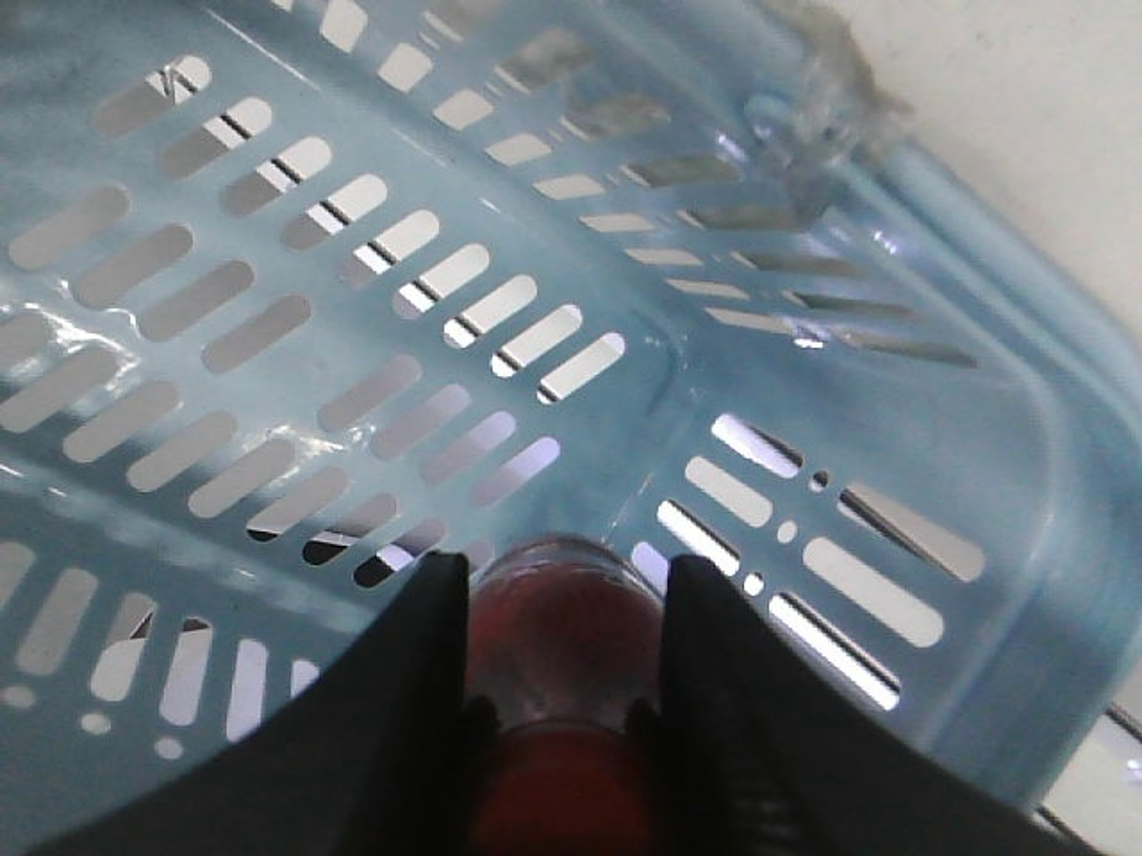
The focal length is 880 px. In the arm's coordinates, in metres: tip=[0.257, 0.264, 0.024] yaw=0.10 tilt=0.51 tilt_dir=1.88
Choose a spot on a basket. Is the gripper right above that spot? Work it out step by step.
Basket: at (379, 284)
Going straight down, the gripper lands at: (569, 619)
Offset right in the picture ≈ -0.072 m
Offset up in the picture ≈ 0.083 m
Picture right, in the arm's axes = (cos(yaw), sin(yaw)) = (cos(0.10), sin(0.10)) = (0.995, 0.100)
Picture up, in the arm's axes = (-sin(yaw), cos(yaw)) = (-0.100, 0.995)
Move = offset right × picture right + offset up × picture up = -0.072 × (0.995, 0.100) + 0.083 × (-0.100, 0.995) = (-0.080, 0.075) m
Goal = tip + move = (0.257, 0.264) + (-0.080, 0.075) = (0.177, 0.339) m
Length of the move = √((-0.080)² + 0.075²) = 0.110 m
Lined up (within 0.02 m)? 0.110 ≥ 0.02, so no
